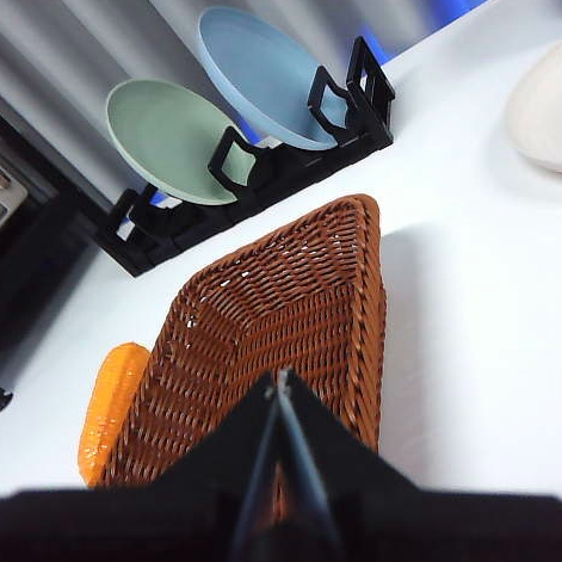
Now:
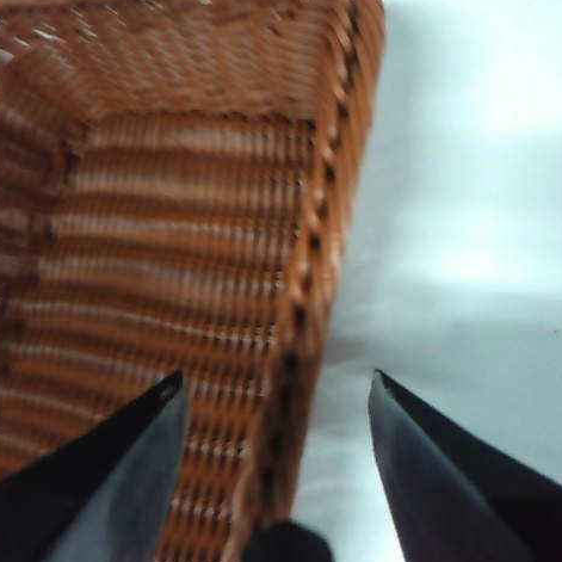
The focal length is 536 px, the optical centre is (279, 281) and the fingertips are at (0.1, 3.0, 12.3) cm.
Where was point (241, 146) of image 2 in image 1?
[327, 304]
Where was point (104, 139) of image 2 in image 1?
[252, 332]
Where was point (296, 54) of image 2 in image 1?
[344, 242]
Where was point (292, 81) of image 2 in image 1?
[345, 259]
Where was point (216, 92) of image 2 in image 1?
[310, 283]
